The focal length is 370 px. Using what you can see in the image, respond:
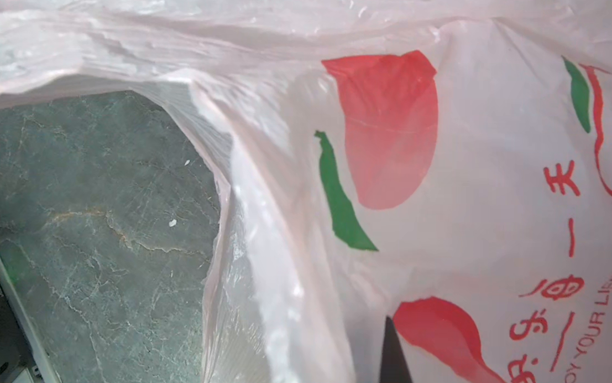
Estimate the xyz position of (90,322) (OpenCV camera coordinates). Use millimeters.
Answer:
(-196, 110, 415)

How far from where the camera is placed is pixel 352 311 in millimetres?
94

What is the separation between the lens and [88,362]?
1.326 feet

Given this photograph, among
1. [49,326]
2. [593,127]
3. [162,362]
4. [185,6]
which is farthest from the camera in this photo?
[49,326]

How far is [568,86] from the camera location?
0.143 meters

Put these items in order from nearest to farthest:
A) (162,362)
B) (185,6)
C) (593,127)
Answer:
(185,6)
(593,127)
(162,362)

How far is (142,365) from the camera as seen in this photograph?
1.257 ft

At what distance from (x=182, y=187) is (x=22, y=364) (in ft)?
0.659

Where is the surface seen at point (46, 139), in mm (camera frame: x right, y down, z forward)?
(-306, -64, 509)

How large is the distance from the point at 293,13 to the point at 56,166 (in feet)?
1.519

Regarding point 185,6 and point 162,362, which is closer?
point 185,6

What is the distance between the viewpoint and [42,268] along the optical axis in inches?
17.85

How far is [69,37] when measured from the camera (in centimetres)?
9.9

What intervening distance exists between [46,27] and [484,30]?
0.469 feet

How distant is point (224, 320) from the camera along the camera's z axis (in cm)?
35.7

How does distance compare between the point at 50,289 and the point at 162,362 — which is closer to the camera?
the point at 162,362

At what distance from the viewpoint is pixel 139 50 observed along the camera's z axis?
9.7cm

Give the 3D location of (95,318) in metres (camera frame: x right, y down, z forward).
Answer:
(-0.191, 0.107, 0.413)

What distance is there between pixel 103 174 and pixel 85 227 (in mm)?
54

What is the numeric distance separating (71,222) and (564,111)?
0.479 m

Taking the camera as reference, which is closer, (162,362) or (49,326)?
(162,362)

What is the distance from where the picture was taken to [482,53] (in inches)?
5.35

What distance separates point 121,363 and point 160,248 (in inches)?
3.71
